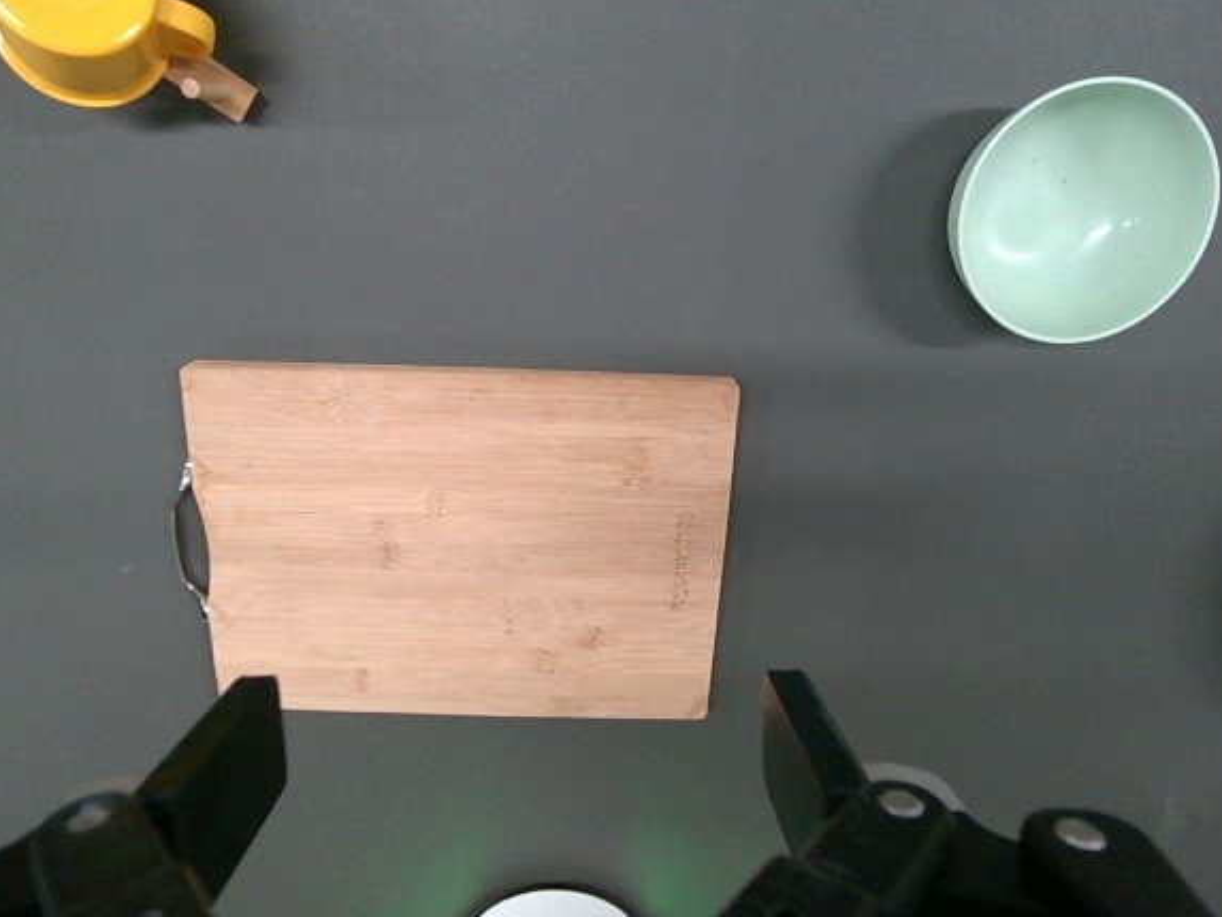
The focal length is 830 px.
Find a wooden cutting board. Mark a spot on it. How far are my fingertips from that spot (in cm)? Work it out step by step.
Where the fingertips would meet: pixel (526, 726), depth ≈ 16.4 cm
Wooden cutting board: pixel (440, 542), depth ≈ 51.8 cm
Ahead = object depth − fingertip depth = 51.8 − 16.4 = 35.4 cm
Right of the fingertips ≈ -7.6 cm
Down from the fingertips ≈ 1.8 cm
Straight-line distance = √(ahead² + right² + down²) = √(35.4² + (-7.6)² + 1.8²) = 36.3 cm
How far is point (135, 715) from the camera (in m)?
0.567
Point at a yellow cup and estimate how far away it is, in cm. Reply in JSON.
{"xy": [82, 20], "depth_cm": 34.4}
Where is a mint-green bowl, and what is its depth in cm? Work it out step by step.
Pixel: (1086, 201)
Opposite edges: (1002, 124), (1171, 293)
Apparent size = √((1171 − 1002)² + (293 − 124)²) = 239 px
Real size ≈ 12.6 cm
Depth = focal length × real size / apparent size = 830 × 12.6 / 239 = 43.8 cm
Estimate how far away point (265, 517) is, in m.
0.512
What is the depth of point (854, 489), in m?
0.522
